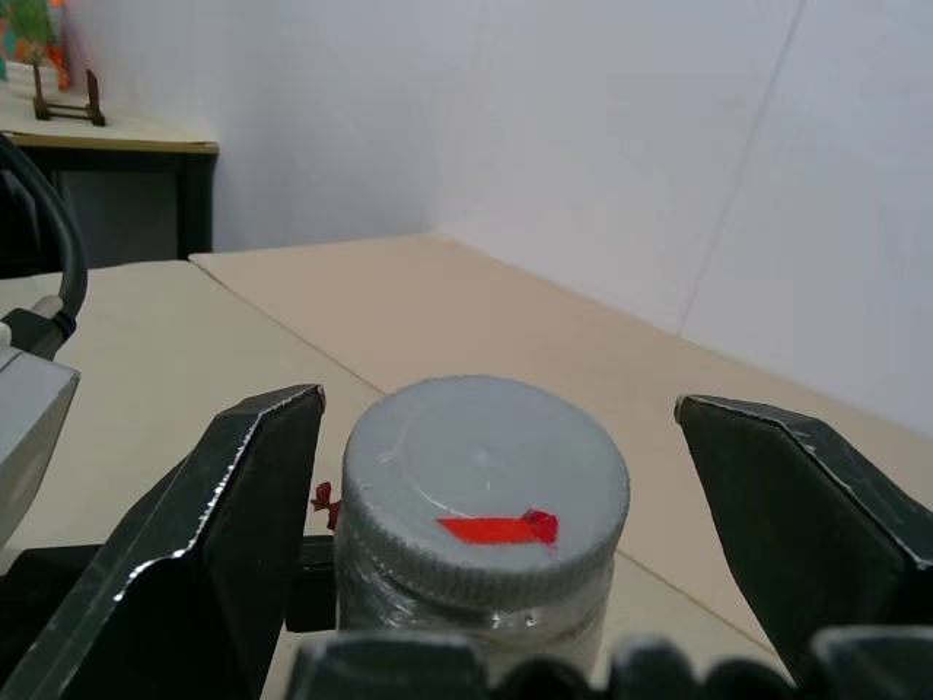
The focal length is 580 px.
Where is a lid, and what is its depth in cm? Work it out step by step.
Pixel: (484, 474)
Opposite edges: (343, 479), (627, 505)
Apparent size = √((627 - 343)² + (505 - 479)²) = 285 px
Real size ≈ 3.9 cm
Distance = focal length × real size / apparent size = 580 × 3.9 / 285 = 7.9 cm
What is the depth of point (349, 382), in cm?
42.8
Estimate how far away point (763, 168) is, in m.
0.571
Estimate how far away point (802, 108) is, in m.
0.540
